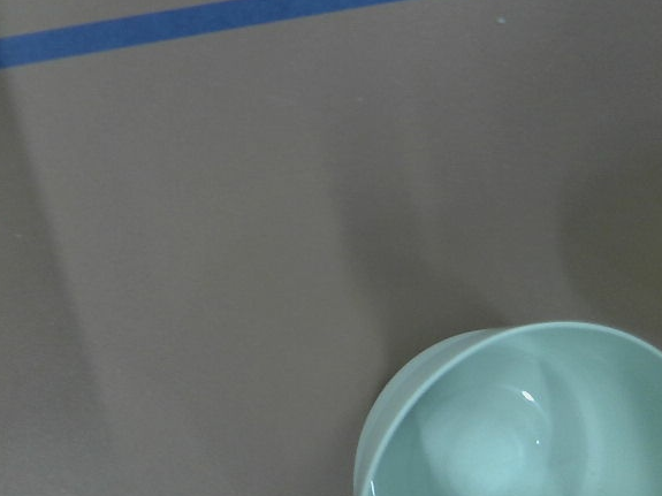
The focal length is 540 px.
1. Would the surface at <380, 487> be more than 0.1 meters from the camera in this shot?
Yep
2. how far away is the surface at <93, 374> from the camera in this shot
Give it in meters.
The depth is 0.186 meters.
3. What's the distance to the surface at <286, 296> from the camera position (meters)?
Close to 0.195 meters.
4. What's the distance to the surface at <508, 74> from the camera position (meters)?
It's 0.204 meters away.
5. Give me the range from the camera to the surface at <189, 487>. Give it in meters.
It's 0.193 meters away.
